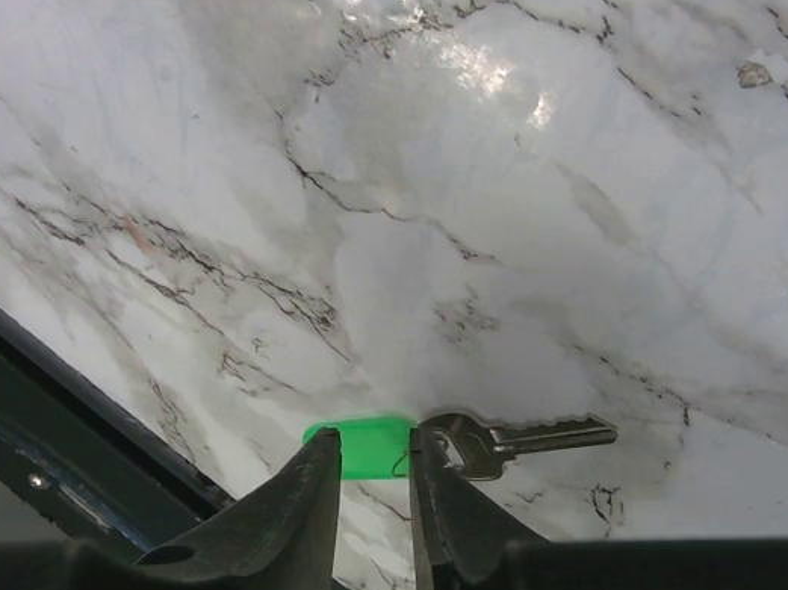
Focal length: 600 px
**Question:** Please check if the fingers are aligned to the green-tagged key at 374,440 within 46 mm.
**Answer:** Yes.

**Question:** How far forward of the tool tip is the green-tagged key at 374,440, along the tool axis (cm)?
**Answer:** 1.3 cm.

